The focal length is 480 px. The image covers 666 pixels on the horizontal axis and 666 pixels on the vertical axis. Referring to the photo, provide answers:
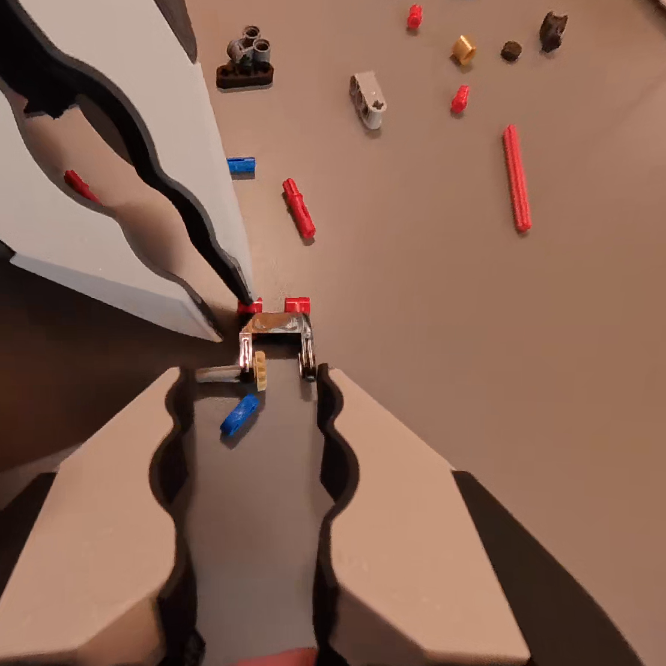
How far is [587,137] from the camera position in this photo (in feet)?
0.788

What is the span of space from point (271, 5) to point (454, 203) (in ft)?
0.401

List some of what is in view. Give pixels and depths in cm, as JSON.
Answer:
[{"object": "blue pin", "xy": [239, 413], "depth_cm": 14.8}, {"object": "tan gear", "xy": [260, 372], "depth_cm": 15.6}]

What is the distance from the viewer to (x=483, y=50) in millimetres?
251

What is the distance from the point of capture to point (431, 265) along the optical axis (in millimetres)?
196

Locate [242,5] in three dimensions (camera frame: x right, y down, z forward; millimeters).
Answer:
(-42, -139, 235)

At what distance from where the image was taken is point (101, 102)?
12.5 centimetres

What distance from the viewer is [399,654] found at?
0.060 meters

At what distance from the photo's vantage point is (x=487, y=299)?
0.195 meters

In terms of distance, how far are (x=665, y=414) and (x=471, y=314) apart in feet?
0.246

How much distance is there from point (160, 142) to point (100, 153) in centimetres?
8.1

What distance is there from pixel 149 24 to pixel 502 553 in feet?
0.429

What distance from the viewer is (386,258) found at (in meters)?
0.194

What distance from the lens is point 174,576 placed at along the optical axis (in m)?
0.064

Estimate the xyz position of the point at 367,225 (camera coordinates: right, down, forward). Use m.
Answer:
(0.011, -0.038, 0.198)
